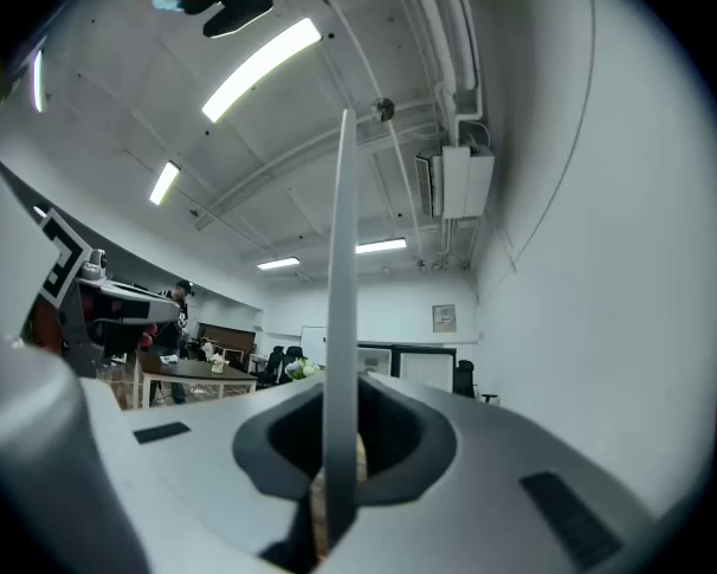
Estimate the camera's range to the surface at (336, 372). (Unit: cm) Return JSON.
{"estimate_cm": 7.6}
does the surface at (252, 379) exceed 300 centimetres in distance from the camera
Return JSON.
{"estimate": false}
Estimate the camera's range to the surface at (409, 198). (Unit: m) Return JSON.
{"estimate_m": 2.029}
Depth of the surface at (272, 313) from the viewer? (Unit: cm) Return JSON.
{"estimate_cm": 519.6}
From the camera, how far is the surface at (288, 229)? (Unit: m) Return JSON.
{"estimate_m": 3.530}
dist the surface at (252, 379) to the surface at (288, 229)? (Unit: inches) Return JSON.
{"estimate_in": 115.4}
